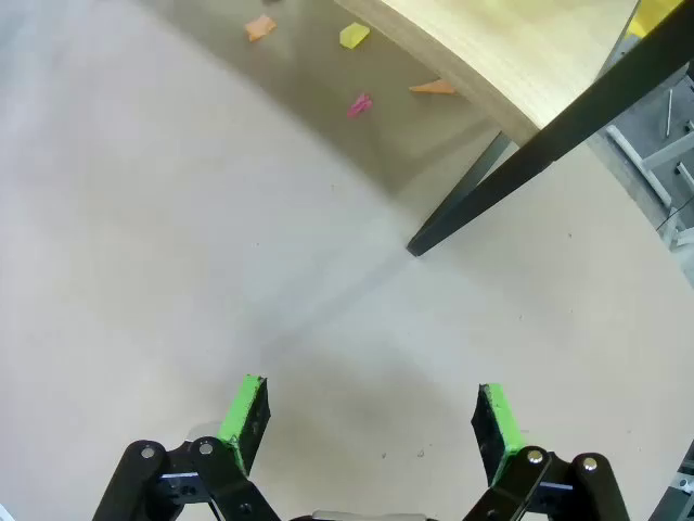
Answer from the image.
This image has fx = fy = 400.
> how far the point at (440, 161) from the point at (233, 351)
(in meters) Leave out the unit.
0.189
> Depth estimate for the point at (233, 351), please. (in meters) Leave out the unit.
0.244
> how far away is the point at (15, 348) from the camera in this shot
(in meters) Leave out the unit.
0.246
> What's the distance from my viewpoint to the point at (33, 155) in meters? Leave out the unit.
0.273
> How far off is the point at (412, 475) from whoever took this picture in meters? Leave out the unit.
0.228
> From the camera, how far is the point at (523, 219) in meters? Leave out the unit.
0.254
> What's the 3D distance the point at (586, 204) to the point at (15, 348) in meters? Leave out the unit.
0.467
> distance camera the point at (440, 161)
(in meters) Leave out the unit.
0.262
